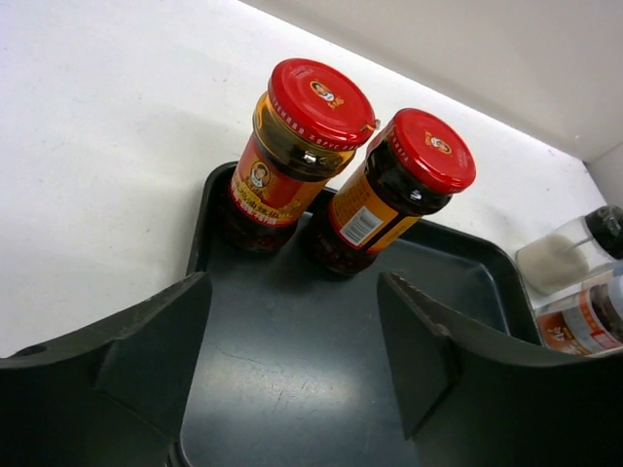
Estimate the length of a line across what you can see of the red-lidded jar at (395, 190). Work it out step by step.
True size ≈ 13.7 cm
Edge pixels: (327, 267), (451, 129)
Size in pixels = √((451 - 327)² + (267 - 129)²) = 186 px
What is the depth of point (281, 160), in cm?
21.7
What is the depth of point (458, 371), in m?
0.074
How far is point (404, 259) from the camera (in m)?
0.375
